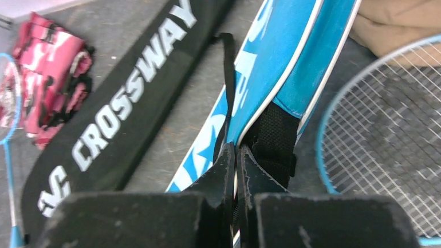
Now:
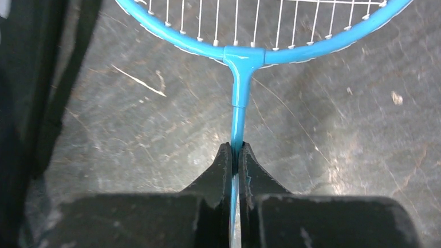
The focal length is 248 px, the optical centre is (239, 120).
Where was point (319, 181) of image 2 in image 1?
hidden
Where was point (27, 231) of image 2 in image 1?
hidden
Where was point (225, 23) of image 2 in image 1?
hidden
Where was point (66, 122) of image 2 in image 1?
[163, 153]
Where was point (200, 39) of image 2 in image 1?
hidden
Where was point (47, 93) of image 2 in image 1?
[157, 131]
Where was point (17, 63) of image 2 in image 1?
[147, 110]
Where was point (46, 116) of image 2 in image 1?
[151, 146]
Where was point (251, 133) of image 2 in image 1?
hidden
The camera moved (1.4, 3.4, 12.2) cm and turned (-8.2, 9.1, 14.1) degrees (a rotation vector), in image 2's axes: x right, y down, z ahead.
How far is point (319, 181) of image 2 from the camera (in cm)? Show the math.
In image 1: hidden, so can't triangulate
Depth by eye: about 20.8 cm
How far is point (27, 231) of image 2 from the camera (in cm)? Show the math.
In image 1: hidden, so can't triangulate
Depth by eye: about 31.3 cm
